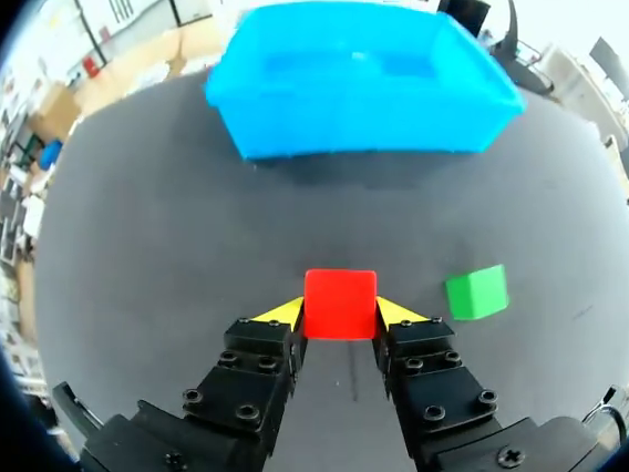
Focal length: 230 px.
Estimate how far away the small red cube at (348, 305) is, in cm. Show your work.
Actual size ≈ 3.4 cm
Edge pixels: (303, 305), (377, 305)
Apparent size = 377 − 303 = 74 px
Distance from the camera = focal length × actual size / apparent size = 230 × 3.4 / 74 = 10.6 cm
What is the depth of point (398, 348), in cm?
6.9
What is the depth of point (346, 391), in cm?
11.6
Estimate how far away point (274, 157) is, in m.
0.174
